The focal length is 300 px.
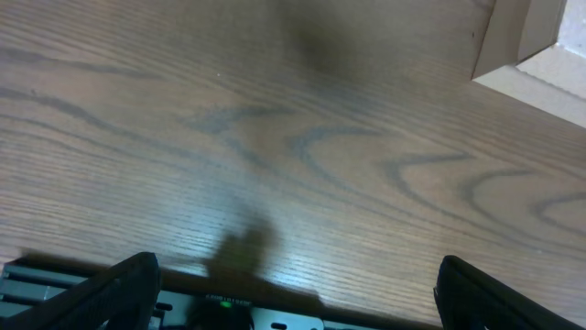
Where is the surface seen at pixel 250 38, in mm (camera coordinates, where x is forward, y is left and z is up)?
(323, 49, 138)

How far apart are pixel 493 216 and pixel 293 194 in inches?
9.42

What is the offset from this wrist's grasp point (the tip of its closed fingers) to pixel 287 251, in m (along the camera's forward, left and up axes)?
(0.224, 0.007, -0.058)

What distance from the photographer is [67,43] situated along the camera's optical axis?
0.984ft

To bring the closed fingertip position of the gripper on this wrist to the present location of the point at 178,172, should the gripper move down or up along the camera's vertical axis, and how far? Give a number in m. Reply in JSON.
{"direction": "up", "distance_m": 0.026}

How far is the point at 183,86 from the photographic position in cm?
31.2

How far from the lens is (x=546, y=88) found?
0.31m

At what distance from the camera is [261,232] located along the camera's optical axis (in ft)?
1.04

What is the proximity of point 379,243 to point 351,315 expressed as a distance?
0.279ft

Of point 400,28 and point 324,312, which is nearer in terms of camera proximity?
point 324,312

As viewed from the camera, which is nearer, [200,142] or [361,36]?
[200,142]

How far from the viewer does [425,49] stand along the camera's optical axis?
347 millimetres

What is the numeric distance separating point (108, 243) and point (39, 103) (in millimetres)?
156

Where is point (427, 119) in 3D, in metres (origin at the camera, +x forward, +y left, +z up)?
(0.344, -0.153, 0.053)

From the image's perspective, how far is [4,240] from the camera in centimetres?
28.7

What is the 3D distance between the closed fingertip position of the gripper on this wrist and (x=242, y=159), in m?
0.23

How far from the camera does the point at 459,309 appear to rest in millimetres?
83

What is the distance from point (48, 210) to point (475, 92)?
0.48 metres

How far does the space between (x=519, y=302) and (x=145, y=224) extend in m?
0.31

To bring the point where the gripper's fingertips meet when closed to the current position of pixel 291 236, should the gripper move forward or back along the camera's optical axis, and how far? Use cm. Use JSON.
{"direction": "forward", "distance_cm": 22.5}

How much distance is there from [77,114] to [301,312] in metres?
0.31

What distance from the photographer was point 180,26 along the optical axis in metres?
0.31

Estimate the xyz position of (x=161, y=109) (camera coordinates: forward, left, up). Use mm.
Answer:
(309, 139, 58)

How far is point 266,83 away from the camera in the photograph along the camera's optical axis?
0.32 metres

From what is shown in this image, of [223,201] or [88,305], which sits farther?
[223,201]
